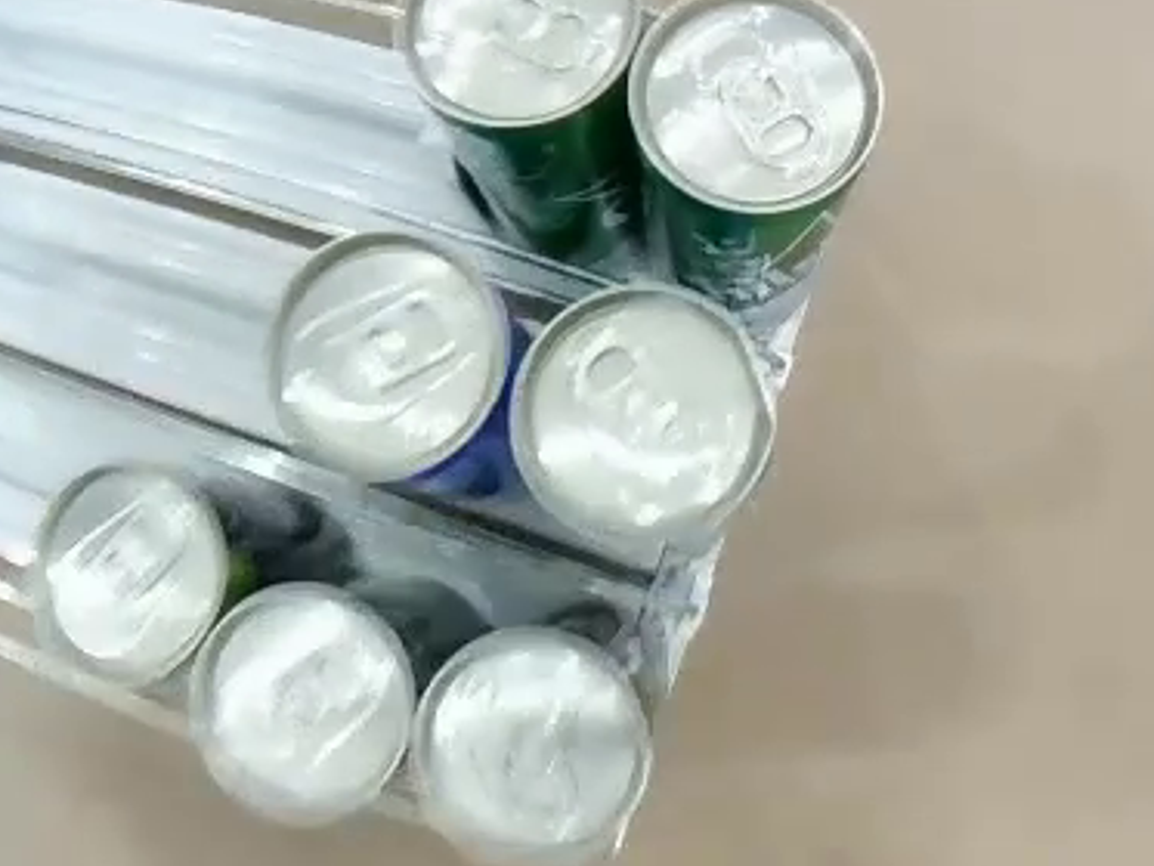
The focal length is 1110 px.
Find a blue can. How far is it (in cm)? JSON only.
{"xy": [400, 347], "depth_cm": 21.8}
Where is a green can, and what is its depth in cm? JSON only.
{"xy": [756, 88], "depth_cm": 21.5}
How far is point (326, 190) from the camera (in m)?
0.350
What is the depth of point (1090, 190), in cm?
35.7
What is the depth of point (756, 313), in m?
0.345
